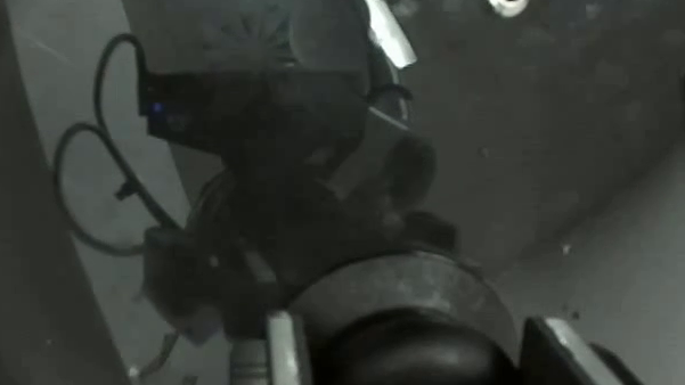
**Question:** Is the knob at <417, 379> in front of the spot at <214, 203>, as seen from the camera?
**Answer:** Yes.

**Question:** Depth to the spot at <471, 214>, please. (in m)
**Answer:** 0.215 meters.

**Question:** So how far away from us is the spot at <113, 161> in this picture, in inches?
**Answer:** 7.9 inches.

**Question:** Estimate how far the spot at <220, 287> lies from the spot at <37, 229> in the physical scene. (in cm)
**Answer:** 4.7 centimeters.

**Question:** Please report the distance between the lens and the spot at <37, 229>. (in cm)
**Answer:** 19.9 centimeters.

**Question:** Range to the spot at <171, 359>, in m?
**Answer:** 0.206 meters.

